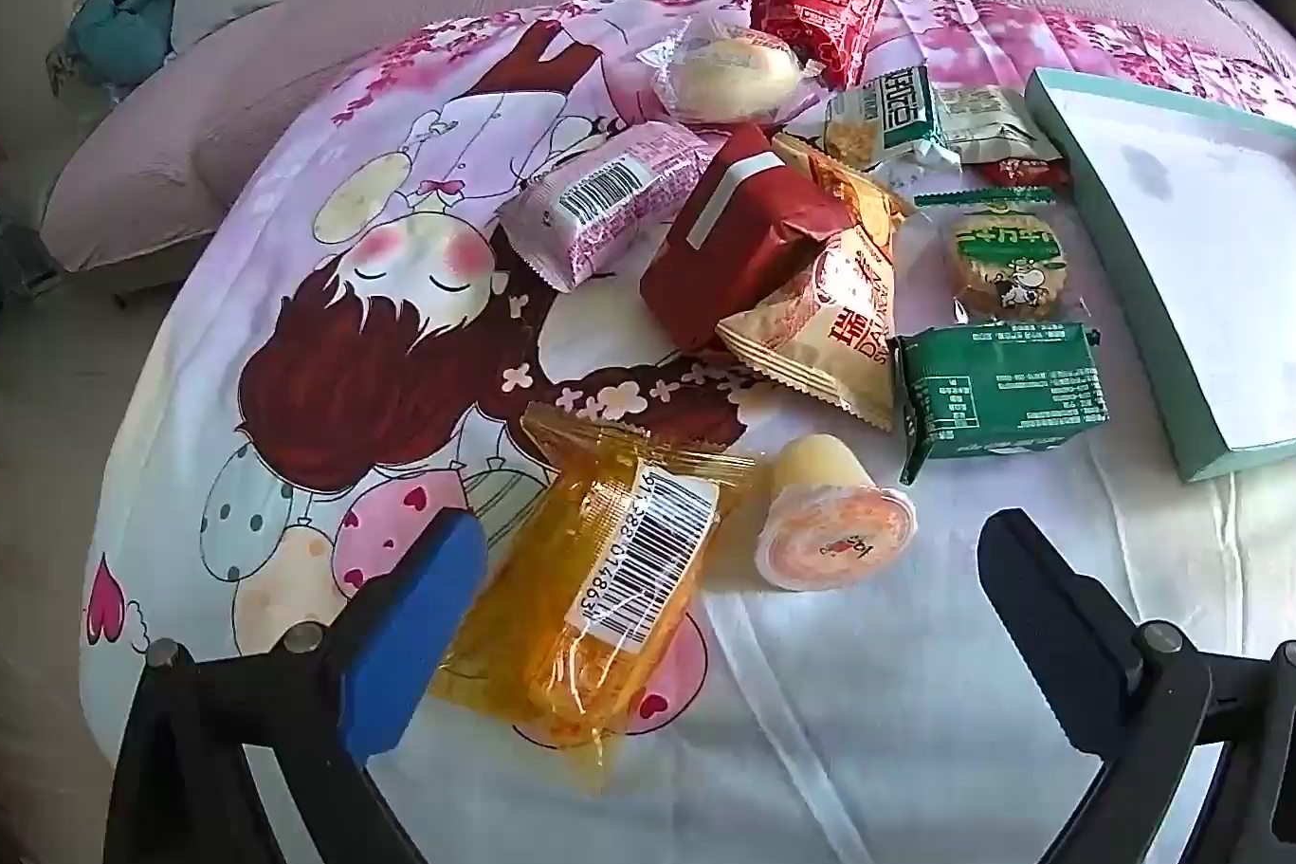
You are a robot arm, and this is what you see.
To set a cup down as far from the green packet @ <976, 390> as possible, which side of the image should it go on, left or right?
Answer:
Left.
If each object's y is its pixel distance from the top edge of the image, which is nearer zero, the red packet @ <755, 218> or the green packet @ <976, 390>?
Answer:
The red packet.
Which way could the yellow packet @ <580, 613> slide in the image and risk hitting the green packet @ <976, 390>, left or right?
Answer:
Right.
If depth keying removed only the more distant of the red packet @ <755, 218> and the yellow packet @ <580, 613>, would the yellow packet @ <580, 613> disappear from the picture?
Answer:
No.
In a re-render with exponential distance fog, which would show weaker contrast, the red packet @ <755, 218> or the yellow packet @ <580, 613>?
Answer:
The red packet.
